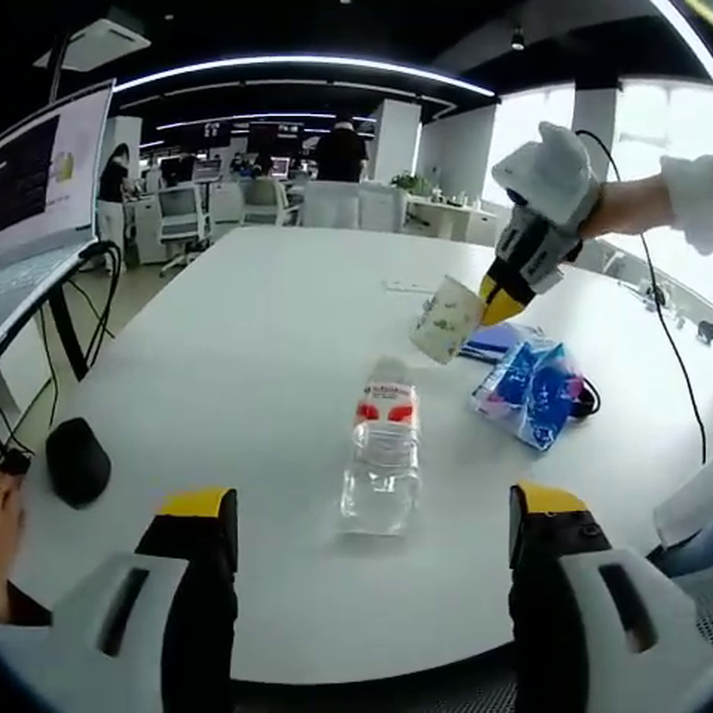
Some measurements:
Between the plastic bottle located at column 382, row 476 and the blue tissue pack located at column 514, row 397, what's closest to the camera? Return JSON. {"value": "plastic bottle"}
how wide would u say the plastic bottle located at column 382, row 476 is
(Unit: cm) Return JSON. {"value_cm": 4.6}
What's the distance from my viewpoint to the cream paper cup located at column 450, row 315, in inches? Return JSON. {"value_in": 12.3}
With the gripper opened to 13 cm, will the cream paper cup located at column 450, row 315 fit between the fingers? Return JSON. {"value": true}
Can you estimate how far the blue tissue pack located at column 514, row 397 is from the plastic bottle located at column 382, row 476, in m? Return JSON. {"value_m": 0.194}
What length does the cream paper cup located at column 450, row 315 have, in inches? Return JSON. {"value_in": 3.1}
